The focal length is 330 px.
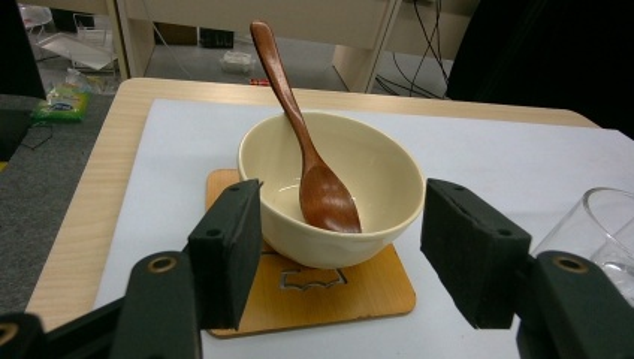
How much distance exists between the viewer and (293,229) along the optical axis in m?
0.17

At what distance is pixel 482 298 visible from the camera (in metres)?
0.07

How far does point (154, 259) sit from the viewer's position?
6.7cm

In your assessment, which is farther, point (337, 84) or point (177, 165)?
point (337, 84)

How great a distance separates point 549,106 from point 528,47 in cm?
25.9

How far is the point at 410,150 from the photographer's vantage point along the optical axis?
368 millimetres

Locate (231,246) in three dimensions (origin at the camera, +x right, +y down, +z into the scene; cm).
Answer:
(-1.8, 1.4, 7.0)

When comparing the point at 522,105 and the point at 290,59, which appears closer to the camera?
the point at 522,105

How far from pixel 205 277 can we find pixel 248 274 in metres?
0.02

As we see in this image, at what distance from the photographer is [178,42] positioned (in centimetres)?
203.1

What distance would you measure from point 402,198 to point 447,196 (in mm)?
137

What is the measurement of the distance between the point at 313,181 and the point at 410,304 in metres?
0.10

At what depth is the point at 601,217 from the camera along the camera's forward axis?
23.0cm

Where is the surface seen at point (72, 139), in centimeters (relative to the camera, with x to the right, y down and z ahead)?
(-91.5, -15.1, 120.7)

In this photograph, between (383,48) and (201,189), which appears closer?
(201,189)

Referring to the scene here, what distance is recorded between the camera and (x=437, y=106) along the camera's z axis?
20.52 inches

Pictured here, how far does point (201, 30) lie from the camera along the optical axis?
2072 millimetres
